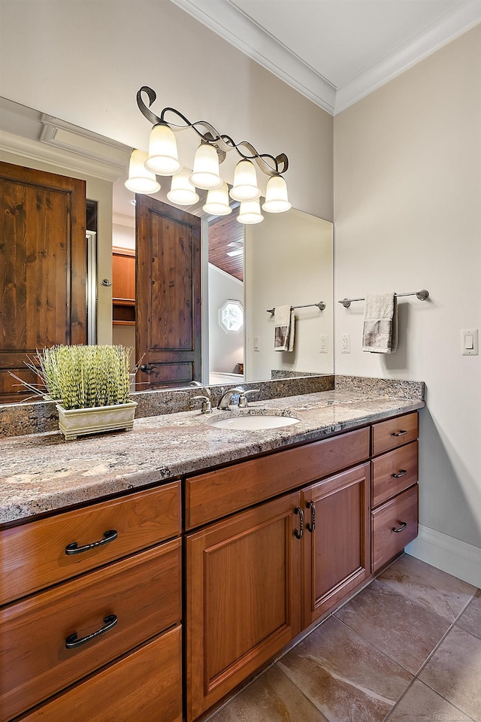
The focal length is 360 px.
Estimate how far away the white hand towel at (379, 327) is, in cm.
191.4
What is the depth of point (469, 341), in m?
1.676
